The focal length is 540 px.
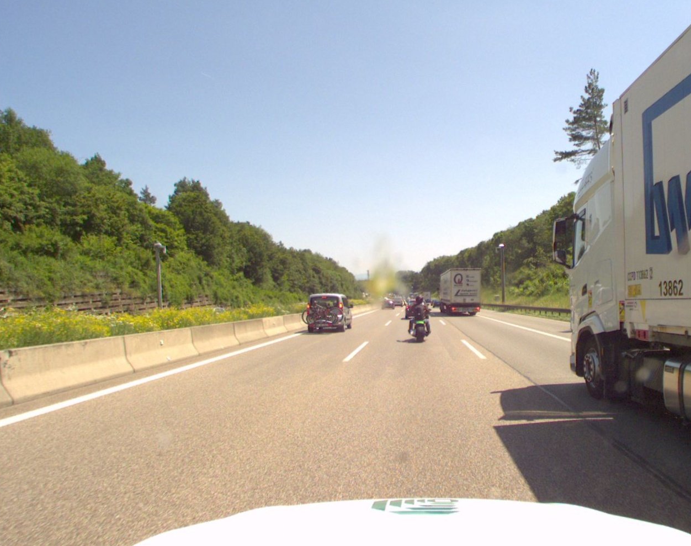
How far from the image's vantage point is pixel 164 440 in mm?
6169

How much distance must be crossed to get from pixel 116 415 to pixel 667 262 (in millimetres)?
7247

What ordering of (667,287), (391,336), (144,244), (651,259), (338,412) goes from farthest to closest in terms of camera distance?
(144,244)
(391,336)
(338,412)
(651,259)
(667,287)

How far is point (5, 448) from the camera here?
6176 millimetres

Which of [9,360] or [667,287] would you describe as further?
[9,360]

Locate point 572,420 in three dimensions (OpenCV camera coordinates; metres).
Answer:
(2.78, 1.78, 6.18)

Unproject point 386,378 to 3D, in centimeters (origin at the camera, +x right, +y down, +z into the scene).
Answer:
(84, 203, 1019)

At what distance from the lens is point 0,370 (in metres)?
8.81

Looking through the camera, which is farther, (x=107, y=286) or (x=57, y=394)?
(x=107, y=286)

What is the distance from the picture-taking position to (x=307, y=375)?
11143mm

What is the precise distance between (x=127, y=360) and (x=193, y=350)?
3217mm

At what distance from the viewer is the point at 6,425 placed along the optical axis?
7.40 metres

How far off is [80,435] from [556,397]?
249 inches

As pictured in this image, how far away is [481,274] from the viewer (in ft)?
142

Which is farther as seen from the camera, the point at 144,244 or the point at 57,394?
the point at 144,244

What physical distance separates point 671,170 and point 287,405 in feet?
18.9

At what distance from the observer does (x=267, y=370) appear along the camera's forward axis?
12127 millimetres

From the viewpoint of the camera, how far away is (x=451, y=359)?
13170mm

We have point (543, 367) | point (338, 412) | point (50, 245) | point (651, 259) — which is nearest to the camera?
point (651, 259)

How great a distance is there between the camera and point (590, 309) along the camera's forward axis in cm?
751

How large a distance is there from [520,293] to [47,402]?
2751 inches

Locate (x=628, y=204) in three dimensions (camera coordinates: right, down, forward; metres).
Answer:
(3.45, -0.82, 6.16)

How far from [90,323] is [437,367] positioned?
731 cm
